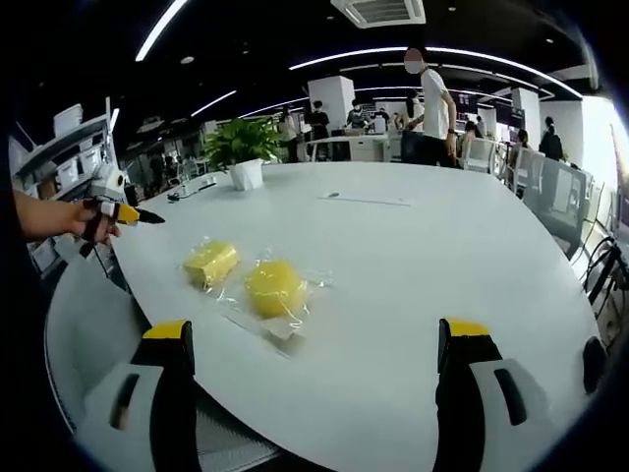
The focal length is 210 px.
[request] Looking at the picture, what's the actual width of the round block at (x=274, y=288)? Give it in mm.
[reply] 82 mm
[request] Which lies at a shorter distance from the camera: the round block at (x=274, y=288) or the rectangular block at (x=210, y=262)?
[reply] the round block
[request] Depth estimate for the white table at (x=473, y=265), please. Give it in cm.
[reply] 27.8 cm
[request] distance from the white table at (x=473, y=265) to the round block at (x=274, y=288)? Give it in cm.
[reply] 32.3 cm
